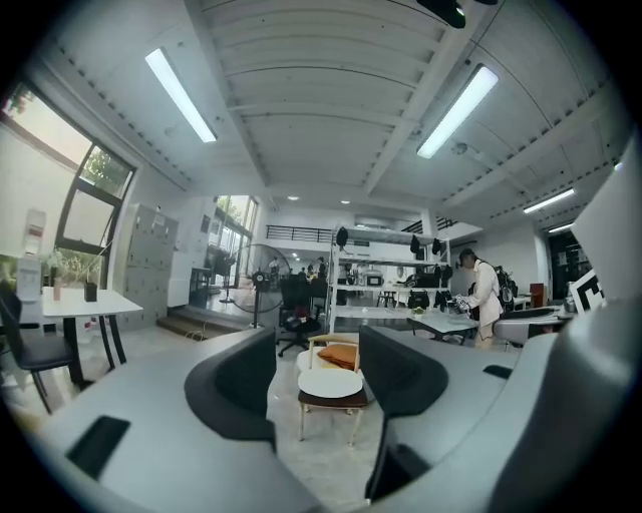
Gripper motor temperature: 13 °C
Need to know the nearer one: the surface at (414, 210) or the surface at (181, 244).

The surface at (181, 244).

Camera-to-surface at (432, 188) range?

2.60 m.

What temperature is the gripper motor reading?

13 °C

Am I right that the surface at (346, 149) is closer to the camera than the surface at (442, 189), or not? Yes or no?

Yes.

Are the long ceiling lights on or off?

The long ceiling lights are on.

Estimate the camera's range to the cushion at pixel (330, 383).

0.83 m.

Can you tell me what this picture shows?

It shows a bright, high-ceilinged workspace with desks, chairs, shelves and a fan, and a person in light clothing standing at a table on the right.

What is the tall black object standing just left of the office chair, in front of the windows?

It is a large standing fan.

